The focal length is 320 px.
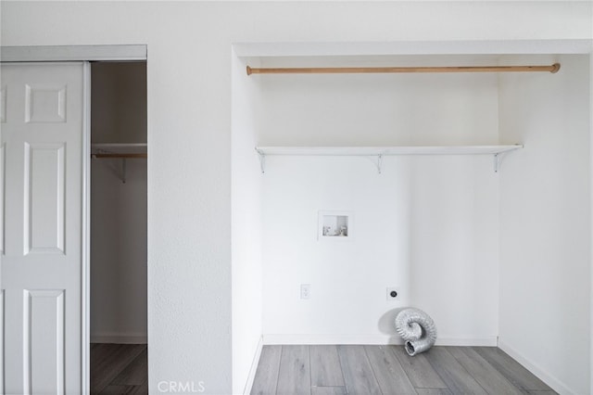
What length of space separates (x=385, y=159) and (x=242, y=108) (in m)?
1.31

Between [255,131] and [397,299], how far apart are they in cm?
174

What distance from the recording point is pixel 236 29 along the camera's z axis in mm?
1551

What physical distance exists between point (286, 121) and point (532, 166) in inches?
70.0

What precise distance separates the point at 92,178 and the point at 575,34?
325cm

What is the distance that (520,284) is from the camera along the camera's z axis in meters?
2.31

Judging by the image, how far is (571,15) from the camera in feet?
5.06

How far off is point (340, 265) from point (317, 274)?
0.66 feet

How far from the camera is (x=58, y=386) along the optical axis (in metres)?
1.58

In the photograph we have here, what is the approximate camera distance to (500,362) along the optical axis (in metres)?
2.32

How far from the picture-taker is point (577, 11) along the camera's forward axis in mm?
1541

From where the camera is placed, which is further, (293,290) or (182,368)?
(293,290)

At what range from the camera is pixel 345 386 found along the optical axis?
202 centimetres

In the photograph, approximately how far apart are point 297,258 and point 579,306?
5.81 feet

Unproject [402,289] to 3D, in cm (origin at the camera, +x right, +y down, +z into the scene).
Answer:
(85, 74, 261)

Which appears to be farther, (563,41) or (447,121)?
(447,121)

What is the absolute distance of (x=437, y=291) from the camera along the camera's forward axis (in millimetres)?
2604

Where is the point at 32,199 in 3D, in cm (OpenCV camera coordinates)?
(-130, 1, 160)

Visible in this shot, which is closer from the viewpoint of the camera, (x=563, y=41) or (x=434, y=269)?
(x=563, y=41)

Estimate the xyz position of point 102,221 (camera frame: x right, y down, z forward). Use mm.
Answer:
(-1582, 193, 2641)

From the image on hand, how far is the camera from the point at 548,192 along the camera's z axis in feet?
6.73
